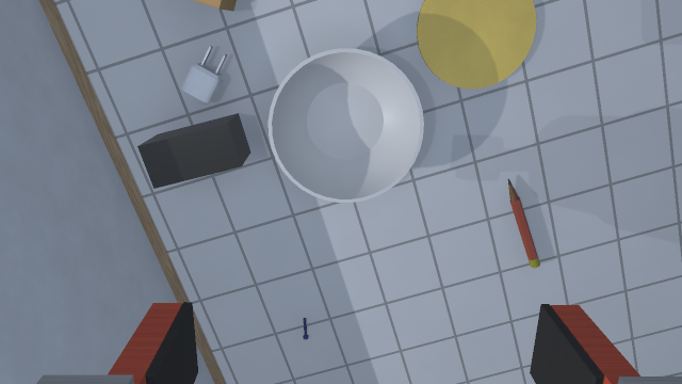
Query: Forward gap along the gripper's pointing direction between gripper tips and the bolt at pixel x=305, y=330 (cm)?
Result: 31.2 centimeters
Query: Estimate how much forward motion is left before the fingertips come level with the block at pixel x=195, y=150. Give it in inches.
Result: 10.7 inches
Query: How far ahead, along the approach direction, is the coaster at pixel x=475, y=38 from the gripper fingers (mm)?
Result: 316 millimeters
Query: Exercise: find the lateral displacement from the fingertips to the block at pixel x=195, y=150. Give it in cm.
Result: Left by 11.6 centimeters
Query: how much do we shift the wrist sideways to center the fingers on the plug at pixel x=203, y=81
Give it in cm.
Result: Left by 11.2 centimeters
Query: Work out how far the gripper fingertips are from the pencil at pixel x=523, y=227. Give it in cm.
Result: 36.4 centimeters
